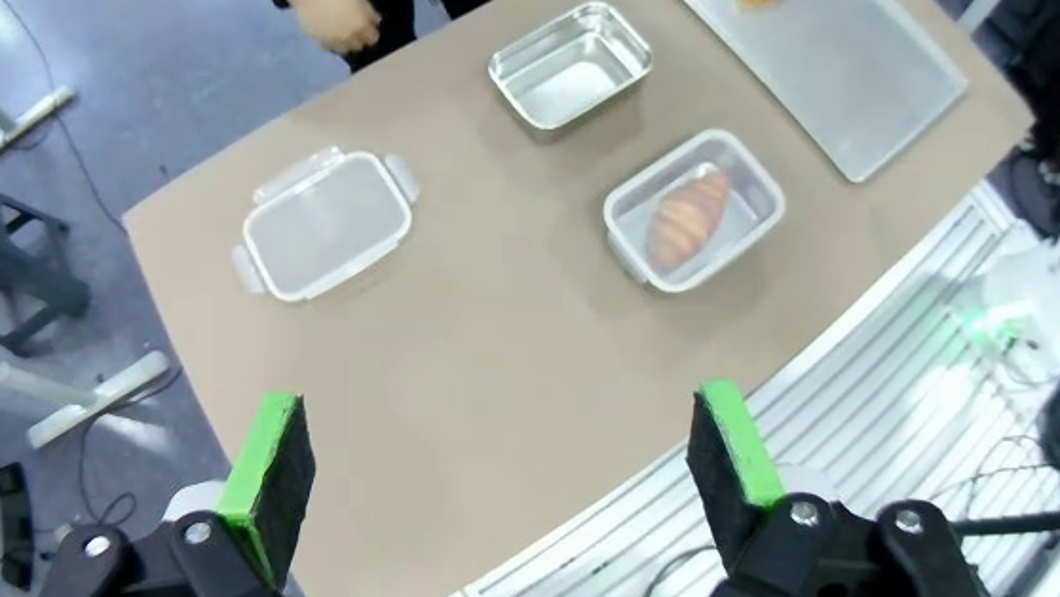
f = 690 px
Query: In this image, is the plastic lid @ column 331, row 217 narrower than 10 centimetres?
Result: No
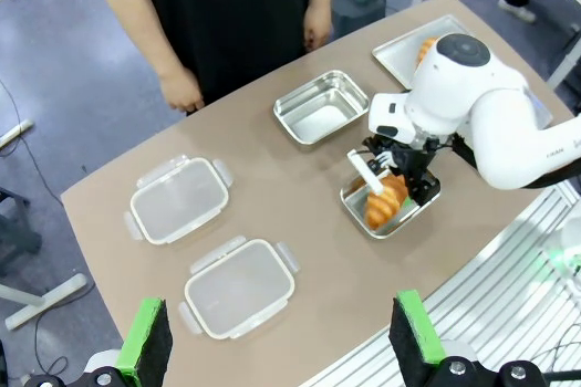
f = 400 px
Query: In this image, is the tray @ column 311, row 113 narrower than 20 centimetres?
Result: Yes
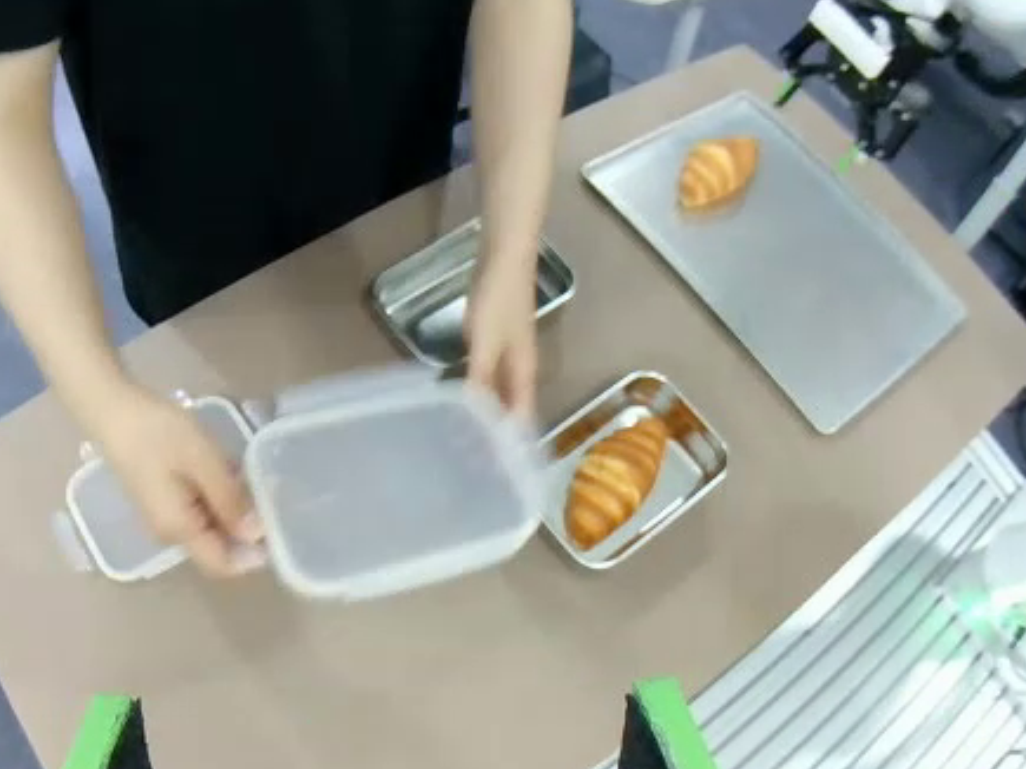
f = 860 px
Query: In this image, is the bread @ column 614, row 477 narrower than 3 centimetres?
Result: No
